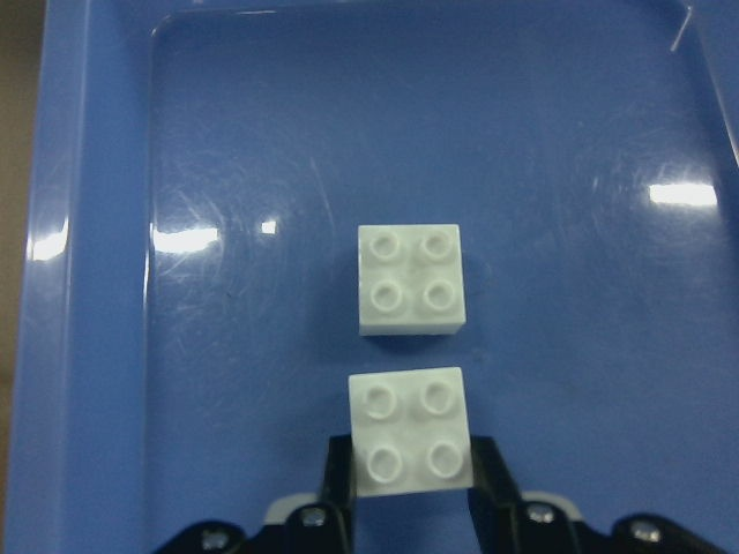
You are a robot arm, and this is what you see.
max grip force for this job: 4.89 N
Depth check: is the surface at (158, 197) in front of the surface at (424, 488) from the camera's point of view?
no
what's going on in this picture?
a black gripper is holding a white four-stud block over a blue tray, with another similar white block sitting in the tray just beyond it.
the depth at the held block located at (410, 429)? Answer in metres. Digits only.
0.147
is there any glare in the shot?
yes, there are bright light reflections on the shiny surface at the left and right.
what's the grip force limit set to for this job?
the max grip force is 4.89 N.
